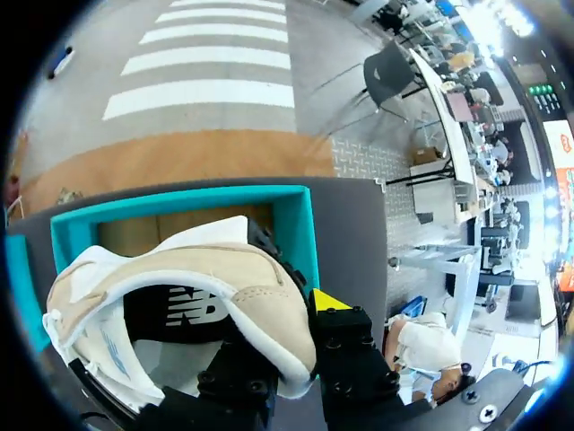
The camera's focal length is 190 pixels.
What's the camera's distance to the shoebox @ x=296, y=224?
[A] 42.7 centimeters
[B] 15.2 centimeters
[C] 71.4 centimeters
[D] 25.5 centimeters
D
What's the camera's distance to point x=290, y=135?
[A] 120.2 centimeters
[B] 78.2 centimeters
A
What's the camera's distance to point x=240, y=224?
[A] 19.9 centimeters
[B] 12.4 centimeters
B
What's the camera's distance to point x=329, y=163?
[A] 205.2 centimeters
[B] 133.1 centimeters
B
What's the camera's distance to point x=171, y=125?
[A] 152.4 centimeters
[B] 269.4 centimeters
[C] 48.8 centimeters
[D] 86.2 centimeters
D
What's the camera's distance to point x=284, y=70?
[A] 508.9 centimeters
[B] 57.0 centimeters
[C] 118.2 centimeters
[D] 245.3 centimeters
C
